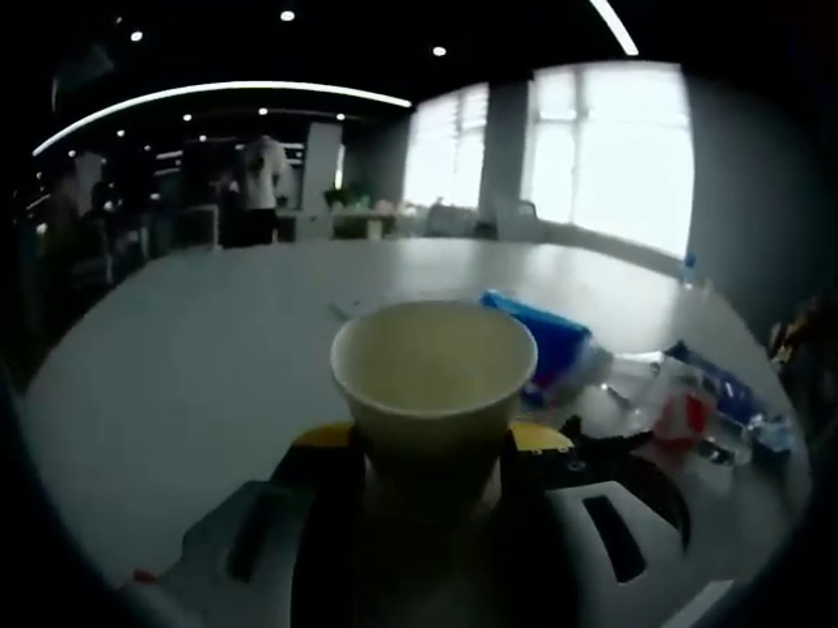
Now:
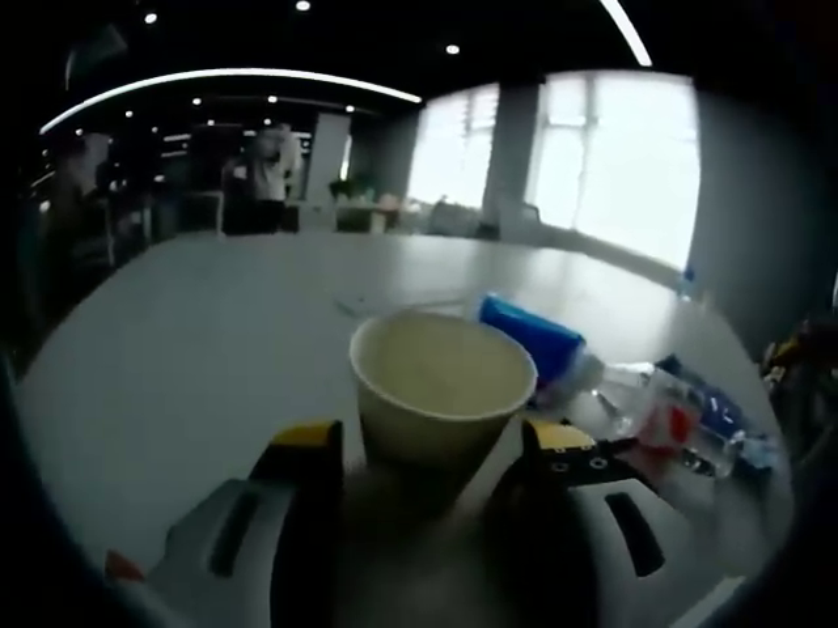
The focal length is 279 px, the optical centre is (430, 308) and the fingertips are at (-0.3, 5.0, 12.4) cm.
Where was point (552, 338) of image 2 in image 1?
[555, 331]
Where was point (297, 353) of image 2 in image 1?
[292, 361]
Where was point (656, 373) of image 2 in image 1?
[666, 361]
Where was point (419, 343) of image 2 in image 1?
[410, 333]
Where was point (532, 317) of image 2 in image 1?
[533, 311]
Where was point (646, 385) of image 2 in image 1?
[656, 374]
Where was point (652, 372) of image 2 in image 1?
[662, 360]
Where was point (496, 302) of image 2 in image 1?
[496, 298]
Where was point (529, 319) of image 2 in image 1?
[530, 313]
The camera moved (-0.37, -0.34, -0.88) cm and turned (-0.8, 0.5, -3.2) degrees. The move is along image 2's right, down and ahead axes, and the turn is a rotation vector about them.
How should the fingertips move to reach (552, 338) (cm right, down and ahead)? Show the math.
In image 1: (555, 331)
Lens distortion: small
Without the rotation = (555, 331) rotated by (0.8, -0.5, 3.2) degrees = (551, 334)
Disparity in y = 334 - 338 = -4 px, too small to triangulate
Depth by eye ≈ 22.6 cm
Right of the camera ≈ 10.7 cm
Down from the camera ≈ 2.7 cm
Offset = (right, down, depth) - fingertips = (10.7, 2.7, 22.6) - (-0.3, 5.0, 12.4) = (11.0, -2.3, 10.2) cm
Between the fingers? no
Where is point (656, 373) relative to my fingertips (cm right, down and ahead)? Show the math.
In image 1: (666, 361)
Lens distortion: too large to triangulate
Depth by eye ≈ 16.1 cm
Right of the camera ≈ 17.9 cm
Down from the camera ≈ 5.2 cm
Offset = (right, down, depth) - fingertips = (17.9, 5.2, 16.1) - (-0.3, 5.0, 12.4) = (18.2, 0.2, 3.7) cm
Between the fingers? no
